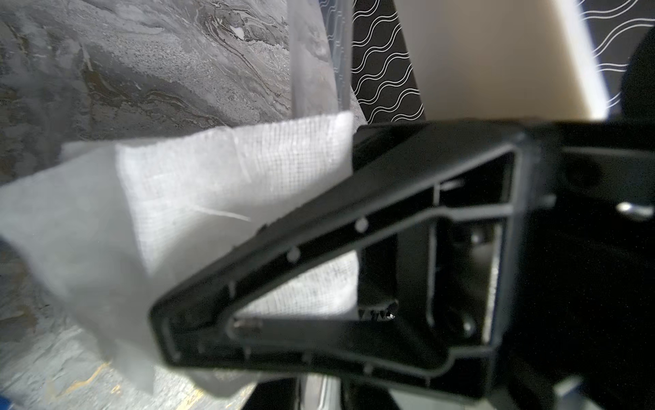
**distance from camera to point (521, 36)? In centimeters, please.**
6.2 cm from the camera.

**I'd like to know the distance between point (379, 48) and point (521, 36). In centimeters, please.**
Straight line: 56.5 cm.

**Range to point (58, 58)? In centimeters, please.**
About 16.6 cm from the camera.

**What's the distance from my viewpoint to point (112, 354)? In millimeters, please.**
About 144 mm.

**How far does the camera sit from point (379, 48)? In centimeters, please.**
Maybe 54.4 cm.

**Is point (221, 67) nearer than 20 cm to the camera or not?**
no

